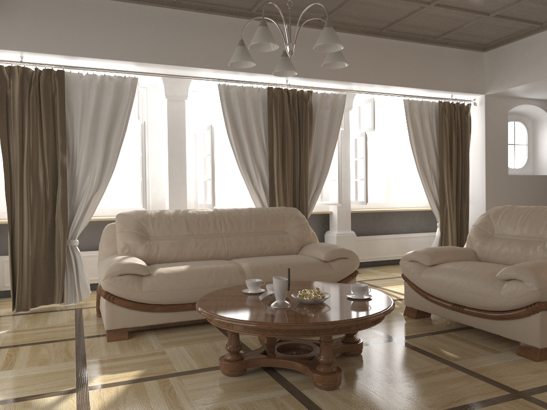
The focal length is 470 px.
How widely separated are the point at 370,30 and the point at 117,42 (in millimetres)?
2784

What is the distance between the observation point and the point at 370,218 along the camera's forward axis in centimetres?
663

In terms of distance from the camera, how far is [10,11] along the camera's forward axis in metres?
4.10

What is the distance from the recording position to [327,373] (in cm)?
244

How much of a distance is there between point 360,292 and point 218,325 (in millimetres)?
852

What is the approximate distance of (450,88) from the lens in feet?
19.7

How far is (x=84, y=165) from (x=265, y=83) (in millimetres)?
2055

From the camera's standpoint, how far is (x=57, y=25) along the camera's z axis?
4.24m

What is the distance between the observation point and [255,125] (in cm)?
515

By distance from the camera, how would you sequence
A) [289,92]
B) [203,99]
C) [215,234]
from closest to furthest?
[215,234] → [289,92] → [203,99]

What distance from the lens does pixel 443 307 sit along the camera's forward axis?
11.5 feet

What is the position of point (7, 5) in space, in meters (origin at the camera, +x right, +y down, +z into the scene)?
(-2.29, -1.73, 4.09)

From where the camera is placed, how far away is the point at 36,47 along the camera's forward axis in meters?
4.18

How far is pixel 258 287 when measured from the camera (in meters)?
3.00

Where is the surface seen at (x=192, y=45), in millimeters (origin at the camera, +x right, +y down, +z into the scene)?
(-806, -1588, 4718)

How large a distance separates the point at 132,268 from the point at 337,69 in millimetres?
3307

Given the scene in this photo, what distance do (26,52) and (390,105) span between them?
4.74 m

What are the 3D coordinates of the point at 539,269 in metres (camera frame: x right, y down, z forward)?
(1.61, 0.39, 2.86)

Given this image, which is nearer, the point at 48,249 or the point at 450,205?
the point at 48,249

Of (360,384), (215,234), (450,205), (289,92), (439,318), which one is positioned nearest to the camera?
(360,384)

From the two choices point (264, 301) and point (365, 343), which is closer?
point (264, 301)

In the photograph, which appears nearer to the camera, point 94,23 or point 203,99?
point 94,23

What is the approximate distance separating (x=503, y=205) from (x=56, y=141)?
5519 millimetres
